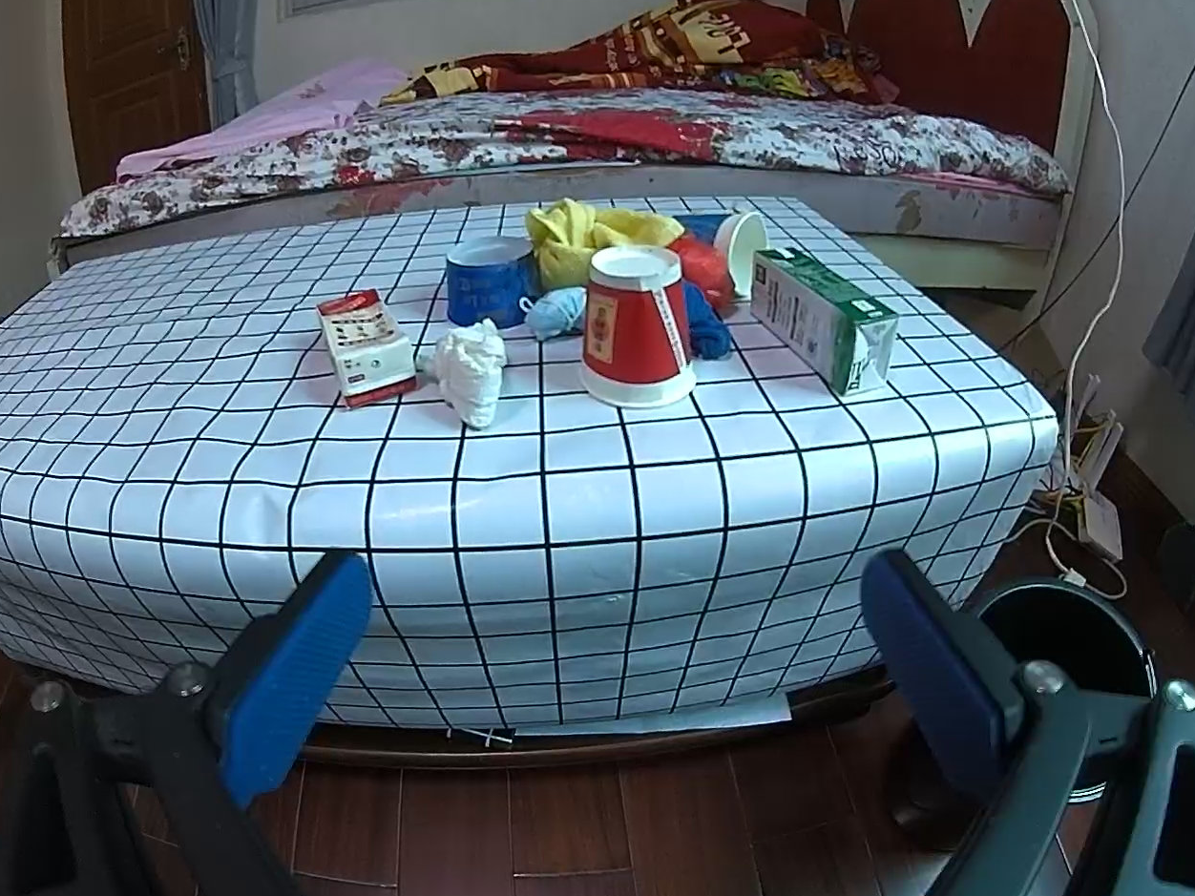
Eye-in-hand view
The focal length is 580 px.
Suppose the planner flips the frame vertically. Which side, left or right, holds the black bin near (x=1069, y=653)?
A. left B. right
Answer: B. right
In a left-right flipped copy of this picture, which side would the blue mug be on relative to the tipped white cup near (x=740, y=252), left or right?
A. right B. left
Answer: A. right
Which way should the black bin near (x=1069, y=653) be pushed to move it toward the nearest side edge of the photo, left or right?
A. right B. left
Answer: A. right
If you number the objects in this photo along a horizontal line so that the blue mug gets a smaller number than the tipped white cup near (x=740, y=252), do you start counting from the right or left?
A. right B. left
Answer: B. left
